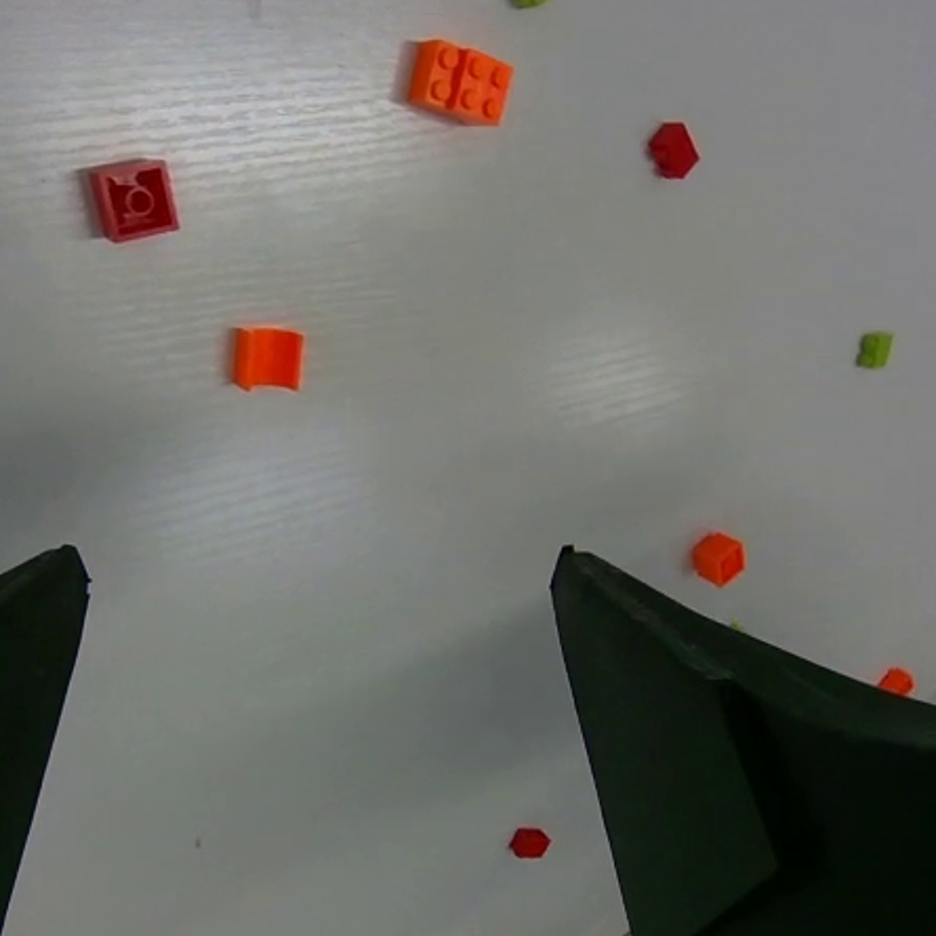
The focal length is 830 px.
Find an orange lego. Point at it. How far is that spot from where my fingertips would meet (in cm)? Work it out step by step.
Where the fingertips would meet: pixel (315, 568), depth: about 14.9 cm
Orange lego: pixel (459, 85), depth: about 21.9 cm
Forward = object depth - fingertip depth = 21.9 - 14.9 = 7.0 cm
Right of the fingertips: about 3.5 cm
Down from the fingertips: about -12.0 cm
Distance = sqrt(forward^2 + right^2 + down^2) = sqrt(7.0^2 + 3.5^2 + (-12.0)^2) = 14.3 cm
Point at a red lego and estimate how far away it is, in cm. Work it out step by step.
Position in the image: (674, 154)
Opposite edges: (663, 127), (683, 177)
Span in the image = sqrt((683 - 663)^2 + (177 - 127)^2) = 54 px
Actual span: about 1.8 cm
Depth = focal length * actual span / span in the image = 830 * 1.8 / 54 = 27.7 cm
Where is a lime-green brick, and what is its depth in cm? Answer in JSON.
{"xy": [876, 348], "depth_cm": 37.4}
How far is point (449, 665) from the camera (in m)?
0.309
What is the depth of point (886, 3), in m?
0.306
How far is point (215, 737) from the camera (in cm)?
26.5
